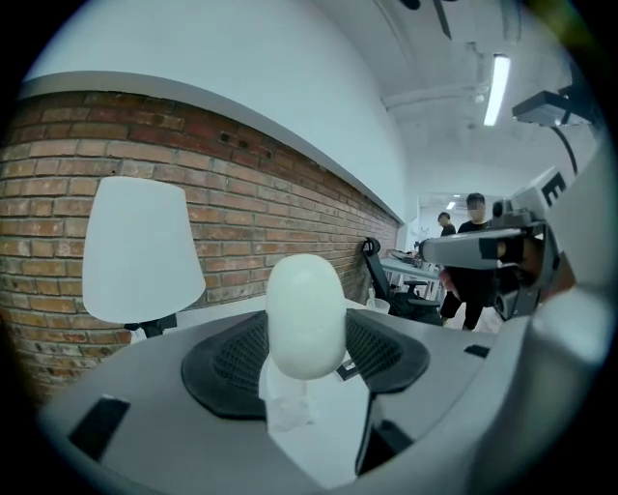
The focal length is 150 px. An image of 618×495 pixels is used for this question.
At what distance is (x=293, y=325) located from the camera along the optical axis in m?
0.086

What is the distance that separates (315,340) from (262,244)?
0.544 metres

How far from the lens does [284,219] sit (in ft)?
2.147

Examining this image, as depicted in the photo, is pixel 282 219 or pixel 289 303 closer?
pixel 289 303

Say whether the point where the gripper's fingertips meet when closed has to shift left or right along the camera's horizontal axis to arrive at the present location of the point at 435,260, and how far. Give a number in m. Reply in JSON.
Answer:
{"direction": "right", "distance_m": 0.115}

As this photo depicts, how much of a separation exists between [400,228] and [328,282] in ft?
10.657

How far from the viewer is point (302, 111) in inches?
18.30

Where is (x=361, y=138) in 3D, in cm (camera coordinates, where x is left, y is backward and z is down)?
(-37.8, -85.6, -74.7)

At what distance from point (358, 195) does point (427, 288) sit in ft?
6.464

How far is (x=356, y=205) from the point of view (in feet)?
3.818

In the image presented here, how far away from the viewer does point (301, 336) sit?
84 mm

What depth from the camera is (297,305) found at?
0.295 feet

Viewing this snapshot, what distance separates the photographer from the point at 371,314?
8.2 cm

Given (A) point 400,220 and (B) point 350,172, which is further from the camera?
(A) point 400,220

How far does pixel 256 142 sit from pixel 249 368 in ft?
2.174

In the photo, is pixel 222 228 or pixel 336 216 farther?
pixel 336 216

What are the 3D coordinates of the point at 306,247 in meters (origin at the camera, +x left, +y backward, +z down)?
(0.007, -0.787, 0.016)

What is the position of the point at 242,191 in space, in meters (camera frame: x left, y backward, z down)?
(0.241, -0.497, -0.197)

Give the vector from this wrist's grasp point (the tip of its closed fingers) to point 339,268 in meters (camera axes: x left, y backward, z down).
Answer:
(-0.231, -0.968, 0.123)

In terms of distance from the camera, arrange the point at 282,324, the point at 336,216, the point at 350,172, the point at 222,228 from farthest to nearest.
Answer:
the point at 336,216 → the point at 350,172 → the point at 222,228 → the point at 282,324

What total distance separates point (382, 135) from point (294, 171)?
50.38 inches

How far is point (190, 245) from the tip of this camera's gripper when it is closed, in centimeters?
23.0

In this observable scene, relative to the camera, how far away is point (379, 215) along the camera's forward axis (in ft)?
5.433

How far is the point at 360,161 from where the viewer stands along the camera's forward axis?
864 mm

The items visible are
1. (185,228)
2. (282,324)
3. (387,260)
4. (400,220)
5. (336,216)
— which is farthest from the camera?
(400,220)

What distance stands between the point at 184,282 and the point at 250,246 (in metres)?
0.389

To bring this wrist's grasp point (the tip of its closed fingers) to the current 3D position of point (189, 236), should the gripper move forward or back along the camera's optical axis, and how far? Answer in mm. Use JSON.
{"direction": "forward", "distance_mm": 95}
